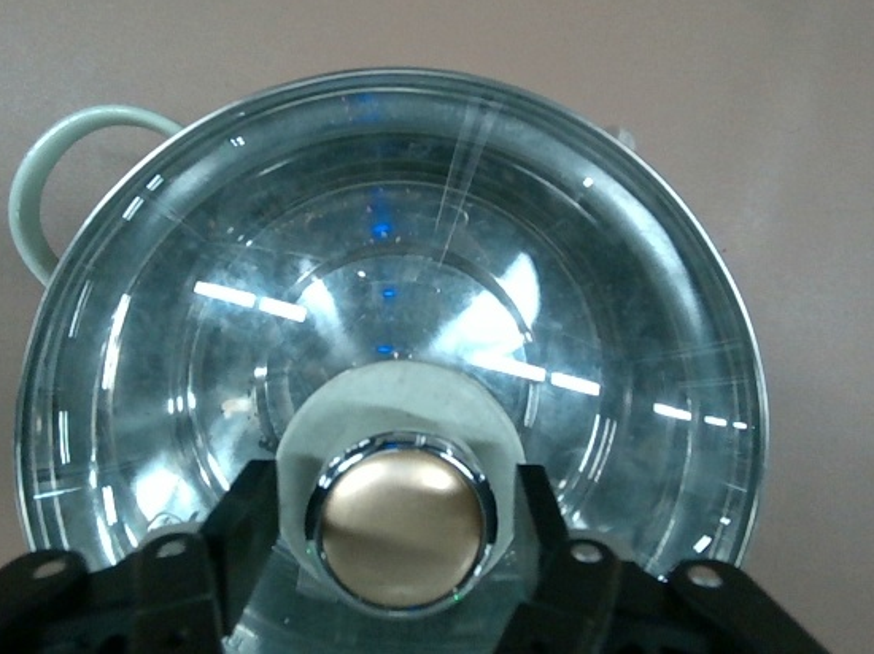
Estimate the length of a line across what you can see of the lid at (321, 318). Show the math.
Real span: about 21.6 cm
Edge pixels: (39, 315), (747, 325)
Span in the image = sqrt((747 - 39)^2 + (325 - 315)^2) = 708 px
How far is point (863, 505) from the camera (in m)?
0.349
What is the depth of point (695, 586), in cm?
10.3
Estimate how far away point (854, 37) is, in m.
0.339
